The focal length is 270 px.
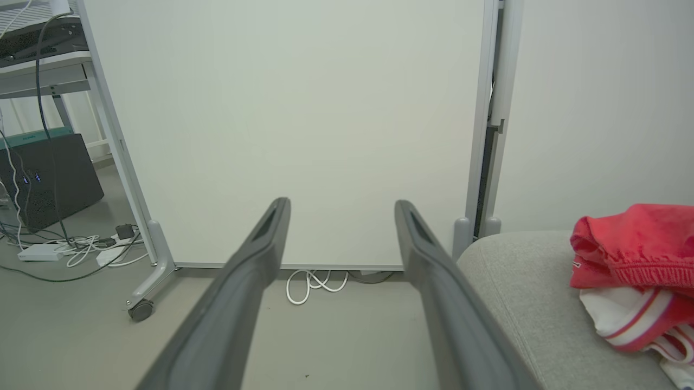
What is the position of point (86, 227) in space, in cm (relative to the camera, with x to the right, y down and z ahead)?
(-147.9, 19.8, 147.1)

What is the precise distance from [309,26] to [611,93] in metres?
0.702

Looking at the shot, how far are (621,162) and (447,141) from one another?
436 millimetres

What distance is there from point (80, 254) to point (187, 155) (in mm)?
923

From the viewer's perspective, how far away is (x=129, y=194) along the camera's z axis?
0.969 m

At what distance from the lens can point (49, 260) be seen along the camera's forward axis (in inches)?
44.04

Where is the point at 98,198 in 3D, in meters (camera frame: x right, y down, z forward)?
(-1.761, 0.037, 1.853)

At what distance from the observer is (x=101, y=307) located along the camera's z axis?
0.839 metres

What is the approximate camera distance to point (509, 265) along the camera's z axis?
1.235ft

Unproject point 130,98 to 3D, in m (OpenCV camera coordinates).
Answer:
(-0.584, -0.259, 0.708)

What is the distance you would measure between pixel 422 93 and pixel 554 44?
294 mm

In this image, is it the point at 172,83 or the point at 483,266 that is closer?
the point at 483,266

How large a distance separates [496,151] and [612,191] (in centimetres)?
33.0

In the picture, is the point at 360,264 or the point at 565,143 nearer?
the point at 565,143

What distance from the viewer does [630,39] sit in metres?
0.520

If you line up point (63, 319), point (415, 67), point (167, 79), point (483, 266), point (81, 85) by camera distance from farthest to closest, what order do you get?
point (81, 85)
point (63, 319)
point (167, 79)
point (415, 67)
point (483, 266)

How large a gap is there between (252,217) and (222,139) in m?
0.242

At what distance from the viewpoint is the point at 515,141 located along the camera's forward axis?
2.094 ft

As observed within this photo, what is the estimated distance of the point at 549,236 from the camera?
0.426 m

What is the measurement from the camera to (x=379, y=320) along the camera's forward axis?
28.79 inches

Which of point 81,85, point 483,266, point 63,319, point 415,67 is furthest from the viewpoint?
point 81,85

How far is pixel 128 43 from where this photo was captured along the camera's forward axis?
65.2cm

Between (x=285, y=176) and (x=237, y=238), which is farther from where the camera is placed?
(x=237, y=238)
